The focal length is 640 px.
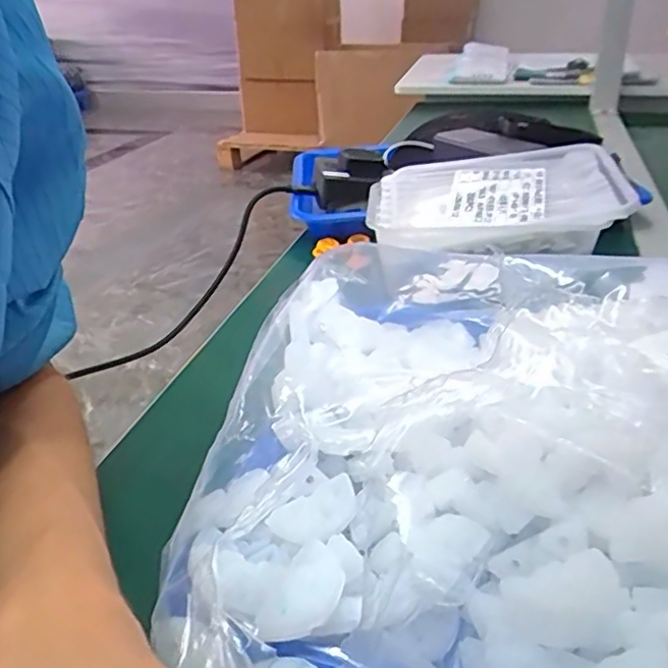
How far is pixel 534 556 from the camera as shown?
234mm

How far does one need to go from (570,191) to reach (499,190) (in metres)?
0.050

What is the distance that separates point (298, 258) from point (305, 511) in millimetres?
339

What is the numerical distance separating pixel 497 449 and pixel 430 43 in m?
2.529

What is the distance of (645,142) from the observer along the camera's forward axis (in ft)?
3.509

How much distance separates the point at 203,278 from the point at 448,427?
6.167ft

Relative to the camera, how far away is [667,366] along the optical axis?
22.9 cm

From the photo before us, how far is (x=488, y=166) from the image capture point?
509 millimetres

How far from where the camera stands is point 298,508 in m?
0.255

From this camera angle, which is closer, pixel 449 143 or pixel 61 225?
pixel 61 225

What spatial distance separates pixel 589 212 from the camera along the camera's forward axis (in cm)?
43.3

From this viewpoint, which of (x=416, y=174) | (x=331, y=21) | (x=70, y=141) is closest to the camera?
(x=70, y=141)

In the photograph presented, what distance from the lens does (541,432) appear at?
253mm

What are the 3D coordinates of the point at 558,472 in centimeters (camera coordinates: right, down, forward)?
(8.6, 5.3, 24.5)

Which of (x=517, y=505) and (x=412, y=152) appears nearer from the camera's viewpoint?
(x=517, y=505)

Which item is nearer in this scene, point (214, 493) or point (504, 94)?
point (214, 493)

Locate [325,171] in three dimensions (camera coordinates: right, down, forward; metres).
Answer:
(-0.008, -0.159, 0.628)

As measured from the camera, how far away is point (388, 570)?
0.244 meters

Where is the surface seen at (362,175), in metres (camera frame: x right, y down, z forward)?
(0.027, -0.151, 0.610)

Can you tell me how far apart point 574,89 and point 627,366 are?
0.930 m

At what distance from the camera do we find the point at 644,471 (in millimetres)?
230

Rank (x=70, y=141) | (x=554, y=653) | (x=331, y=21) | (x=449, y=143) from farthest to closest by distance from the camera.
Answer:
1. (x=331, y=21)
2. (x=449, y=143)
3. (x=70, y=141)
4. (x=554, y=653)
